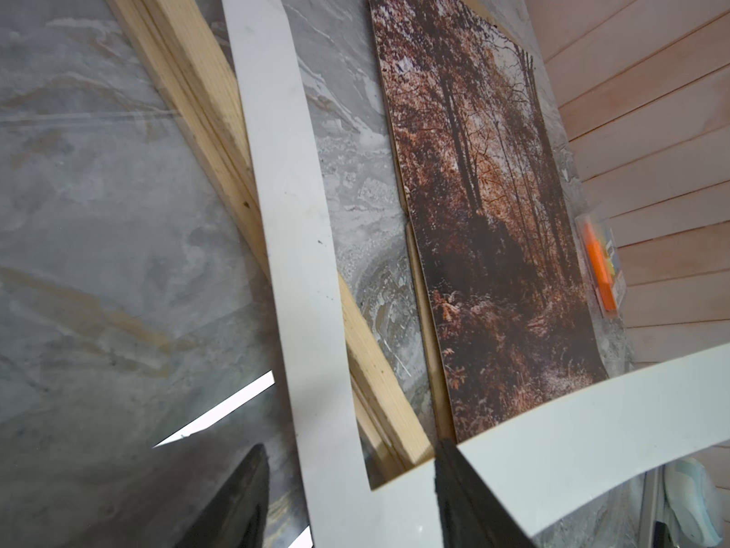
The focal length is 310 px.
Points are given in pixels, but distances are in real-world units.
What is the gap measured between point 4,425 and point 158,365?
34 millimetres

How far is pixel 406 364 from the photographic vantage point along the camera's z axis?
16.7cm

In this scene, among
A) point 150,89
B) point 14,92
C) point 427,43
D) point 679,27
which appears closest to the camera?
point 14,92

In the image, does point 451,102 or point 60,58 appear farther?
point 451,102

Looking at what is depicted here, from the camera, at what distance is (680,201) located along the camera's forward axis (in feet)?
1.586

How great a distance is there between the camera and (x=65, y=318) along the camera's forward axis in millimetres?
83

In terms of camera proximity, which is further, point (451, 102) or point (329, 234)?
point (451, 102)

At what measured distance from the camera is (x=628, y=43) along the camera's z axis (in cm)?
46.7

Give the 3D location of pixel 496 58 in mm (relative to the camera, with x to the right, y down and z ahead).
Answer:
(137, -211, 335)

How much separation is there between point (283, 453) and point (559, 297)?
31.5cm

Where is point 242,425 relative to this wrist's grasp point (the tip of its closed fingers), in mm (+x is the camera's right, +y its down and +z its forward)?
(-39, -2, 15)

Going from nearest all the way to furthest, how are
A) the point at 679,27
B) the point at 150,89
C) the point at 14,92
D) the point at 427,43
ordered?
1. the point at 14,92
2. the point at 150,89
3. the point at 427,43
4. the point at 679,27

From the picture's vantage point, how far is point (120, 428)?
3.37 inches

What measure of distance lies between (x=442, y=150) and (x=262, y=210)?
0.525ft

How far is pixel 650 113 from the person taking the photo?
475 mm

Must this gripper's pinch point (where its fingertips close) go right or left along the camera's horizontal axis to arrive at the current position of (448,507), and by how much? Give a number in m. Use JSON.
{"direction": "right", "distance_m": 0.027}

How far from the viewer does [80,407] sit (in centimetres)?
8.1

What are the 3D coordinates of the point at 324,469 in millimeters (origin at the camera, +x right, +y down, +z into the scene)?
(-16, 69, 114)

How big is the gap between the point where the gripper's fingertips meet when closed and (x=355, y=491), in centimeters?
3.6

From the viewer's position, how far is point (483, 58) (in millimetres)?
312

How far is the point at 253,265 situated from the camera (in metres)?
0.122

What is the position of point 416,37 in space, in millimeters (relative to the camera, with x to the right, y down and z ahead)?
(37, -162, 232)

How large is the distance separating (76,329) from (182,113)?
7.6 centimetres

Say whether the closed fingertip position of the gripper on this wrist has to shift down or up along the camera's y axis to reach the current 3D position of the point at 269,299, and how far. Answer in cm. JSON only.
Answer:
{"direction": "up", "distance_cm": 4.3}

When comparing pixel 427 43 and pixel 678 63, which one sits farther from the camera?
pixel 678 63

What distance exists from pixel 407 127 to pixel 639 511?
0.509 metres

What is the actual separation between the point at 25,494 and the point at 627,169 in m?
0.693
